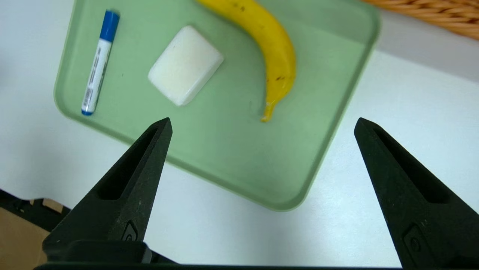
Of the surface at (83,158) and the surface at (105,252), the surface at (83,158) is lower.
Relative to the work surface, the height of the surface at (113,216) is 25.4cm.
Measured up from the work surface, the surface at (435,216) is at 23.8cm.
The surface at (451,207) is 23.4cm above the work surface.
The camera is 31.1cm above the work surface.
